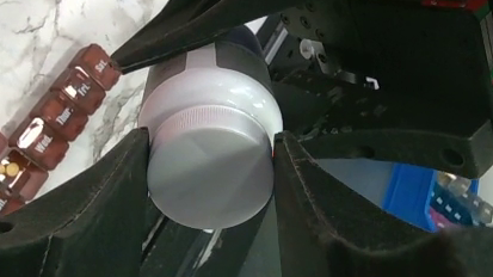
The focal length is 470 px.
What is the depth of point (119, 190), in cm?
9.8
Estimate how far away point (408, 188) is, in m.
0.817
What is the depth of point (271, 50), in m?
0.656
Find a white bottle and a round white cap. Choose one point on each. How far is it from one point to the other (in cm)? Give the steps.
White bottle: at (211, 116), depth ≈ 13.6 cm
Round white cap: at (209, 171), depth ≈ 13.7 cm
Difference across the image ≈ 1.6 cm
Depth difference = 13.7 - 13.6 = 0.1 cm
Straight-line distance = √(difference across the image² + depth difference²) = √(1.6² + 0.1²) = 1.6 cm
